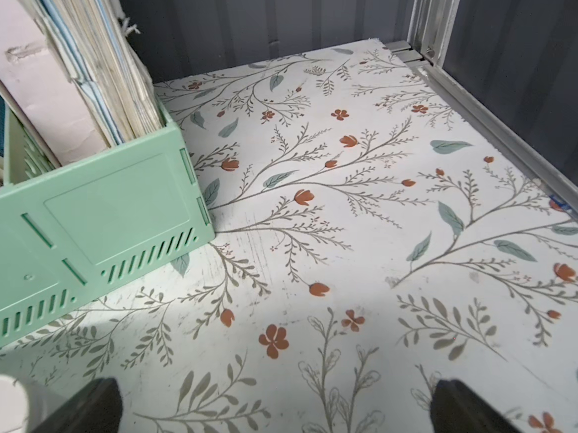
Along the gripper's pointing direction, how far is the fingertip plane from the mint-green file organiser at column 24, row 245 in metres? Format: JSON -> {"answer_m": 0.083}
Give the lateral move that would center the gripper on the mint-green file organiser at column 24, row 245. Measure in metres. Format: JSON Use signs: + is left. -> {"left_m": 0.134}
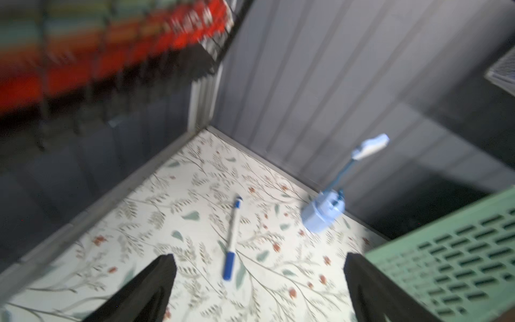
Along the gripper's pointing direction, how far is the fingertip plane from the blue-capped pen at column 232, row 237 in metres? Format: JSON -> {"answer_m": 0.170}
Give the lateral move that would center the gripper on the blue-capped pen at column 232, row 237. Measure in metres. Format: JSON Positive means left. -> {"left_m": 0.043}
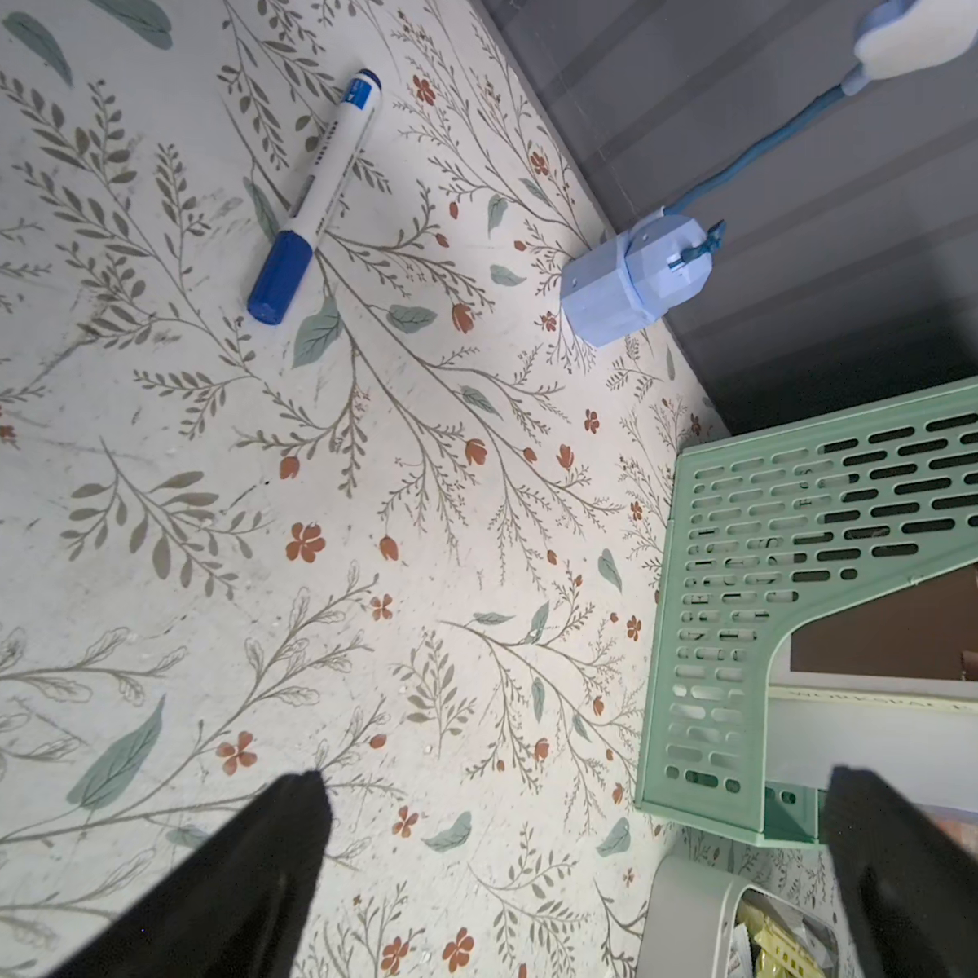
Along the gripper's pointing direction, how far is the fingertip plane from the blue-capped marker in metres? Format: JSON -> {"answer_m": 0.216}
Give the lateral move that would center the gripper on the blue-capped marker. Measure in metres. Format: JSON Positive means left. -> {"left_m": 0.114}
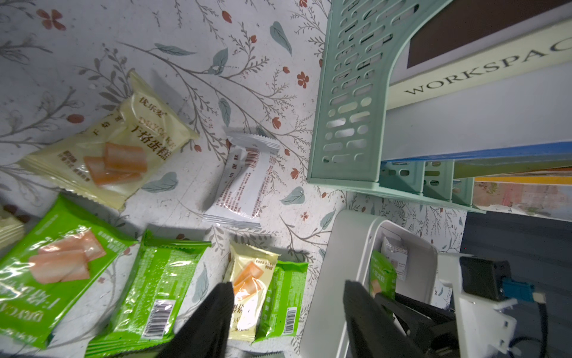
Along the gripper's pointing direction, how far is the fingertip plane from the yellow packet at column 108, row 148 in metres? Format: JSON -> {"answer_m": 0.060}
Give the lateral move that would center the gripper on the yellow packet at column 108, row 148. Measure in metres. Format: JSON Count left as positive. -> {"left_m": 0.113}
